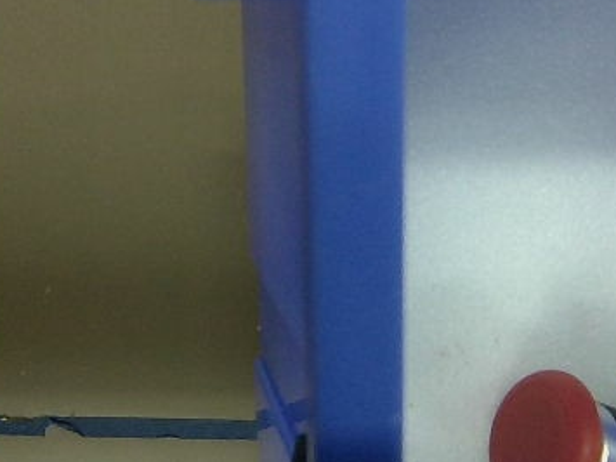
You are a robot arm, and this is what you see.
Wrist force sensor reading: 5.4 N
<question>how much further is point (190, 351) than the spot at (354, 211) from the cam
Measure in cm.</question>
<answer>26</answer>
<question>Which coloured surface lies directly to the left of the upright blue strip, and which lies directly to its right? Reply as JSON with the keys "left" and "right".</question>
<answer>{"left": "brownish-tan surface", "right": "silver-grey surface"}</answer>
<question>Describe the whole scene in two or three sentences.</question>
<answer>A broad blue vertical strip runs down the middle of the view, with a plain brownish-tan surface to its left and a shiny silver-grey surface to its right. A rounded red object sits in the lower right corner, and a dark blue strip with a ragged edge crosses the lower left.</answer>
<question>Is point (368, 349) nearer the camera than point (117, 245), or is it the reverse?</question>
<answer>point (368, 349)</answer>
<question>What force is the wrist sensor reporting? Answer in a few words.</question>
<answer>5.4 N</answer>
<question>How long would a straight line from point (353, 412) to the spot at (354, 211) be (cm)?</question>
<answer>3</answer>
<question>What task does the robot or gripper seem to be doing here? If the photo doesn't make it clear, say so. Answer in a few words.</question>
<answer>Unclear; perhaps approaching a red knob</answer>
